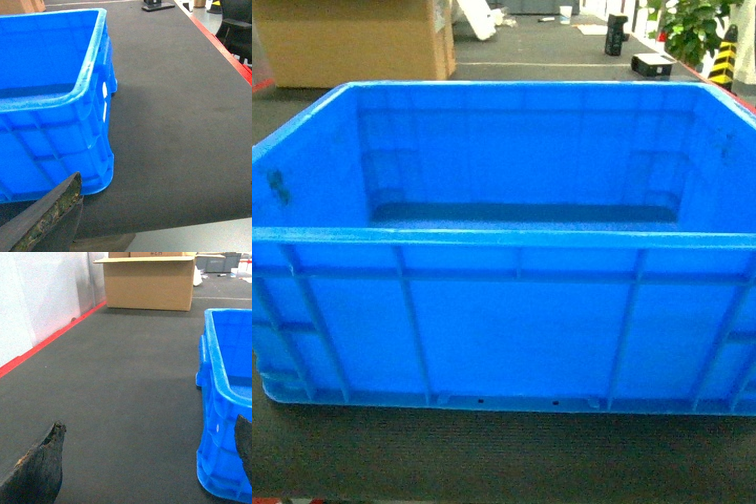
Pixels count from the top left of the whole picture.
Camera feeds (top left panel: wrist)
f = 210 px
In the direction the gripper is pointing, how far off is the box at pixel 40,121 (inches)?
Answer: 4.0 inches.
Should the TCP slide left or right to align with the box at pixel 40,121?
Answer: Left.
